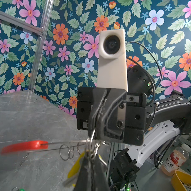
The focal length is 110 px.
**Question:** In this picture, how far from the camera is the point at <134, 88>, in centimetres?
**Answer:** I'd say 22.0 cm.

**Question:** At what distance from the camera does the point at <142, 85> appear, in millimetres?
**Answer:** Looks like 219 mm.

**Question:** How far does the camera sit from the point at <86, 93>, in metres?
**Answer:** The point at <86, 93> sits about 0.159 m away.

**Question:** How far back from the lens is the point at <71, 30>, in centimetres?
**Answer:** 68.2 cm from the camera.

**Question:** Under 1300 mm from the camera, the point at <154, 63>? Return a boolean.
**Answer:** true

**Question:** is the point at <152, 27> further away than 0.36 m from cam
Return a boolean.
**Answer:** true

